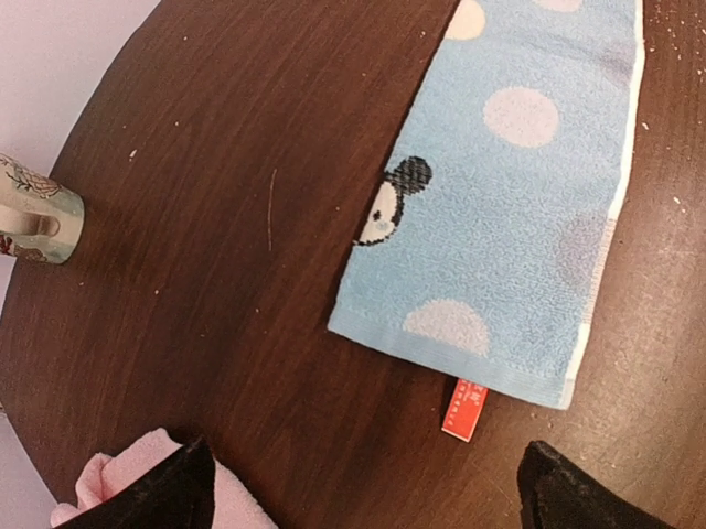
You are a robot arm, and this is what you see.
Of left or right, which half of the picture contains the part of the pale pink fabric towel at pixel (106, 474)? left
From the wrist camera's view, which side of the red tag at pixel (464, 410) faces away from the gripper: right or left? right
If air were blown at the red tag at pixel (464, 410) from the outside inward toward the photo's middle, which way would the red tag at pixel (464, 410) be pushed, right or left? left
